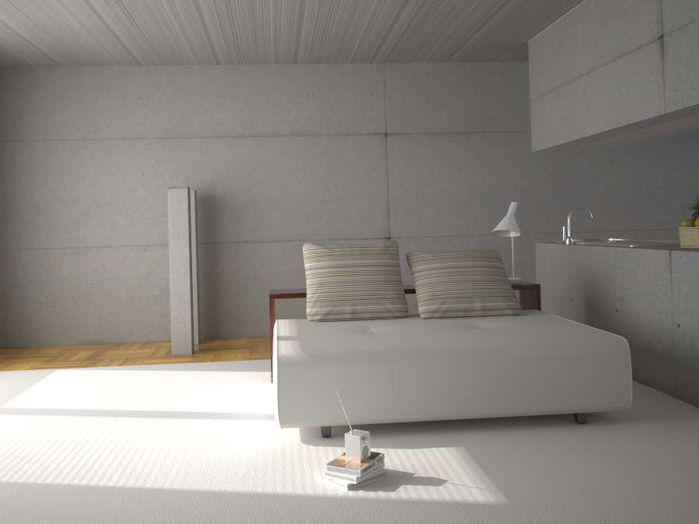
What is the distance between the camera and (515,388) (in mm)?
4170

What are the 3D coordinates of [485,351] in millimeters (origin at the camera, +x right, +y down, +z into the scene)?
(803, 528, 4156)

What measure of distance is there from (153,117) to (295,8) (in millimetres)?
2655

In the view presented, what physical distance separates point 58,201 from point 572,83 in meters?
5.57

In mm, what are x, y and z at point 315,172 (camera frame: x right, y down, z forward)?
(-399, -1034, 7954)

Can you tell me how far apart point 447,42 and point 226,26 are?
7.68ft

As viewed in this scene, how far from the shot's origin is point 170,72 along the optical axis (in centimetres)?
772

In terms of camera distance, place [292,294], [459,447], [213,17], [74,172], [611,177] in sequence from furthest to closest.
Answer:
1. [611,177]
2. [74,172]
3. [213,17]
4. [292,294]
5. [459,447]

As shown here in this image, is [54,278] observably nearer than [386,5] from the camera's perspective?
No

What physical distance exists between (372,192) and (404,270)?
99 cm

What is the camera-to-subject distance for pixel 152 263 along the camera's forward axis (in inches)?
307

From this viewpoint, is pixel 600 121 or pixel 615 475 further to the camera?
pixel 600 121

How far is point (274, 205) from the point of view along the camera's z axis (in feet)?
26.0

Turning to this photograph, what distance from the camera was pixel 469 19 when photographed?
6338 millimetres

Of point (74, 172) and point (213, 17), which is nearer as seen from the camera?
point (213, 17)

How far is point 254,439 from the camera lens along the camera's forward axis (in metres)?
4.16

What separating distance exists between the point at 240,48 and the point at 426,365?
4401mm

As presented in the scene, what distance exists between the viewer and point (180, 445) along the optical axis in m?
4.07

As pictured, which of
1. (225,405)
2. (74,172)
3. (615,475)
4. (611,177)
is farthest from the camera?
(611,177)

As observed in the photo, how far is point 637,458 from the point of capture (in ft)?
12.2

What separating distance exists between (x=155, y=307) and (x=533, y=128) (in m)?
4.60

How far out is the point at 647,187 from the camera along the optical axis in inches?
330

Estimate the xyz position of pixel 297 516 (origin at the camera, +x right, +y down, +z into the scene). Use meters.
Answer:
(-0.22, 1.10, 3.06)
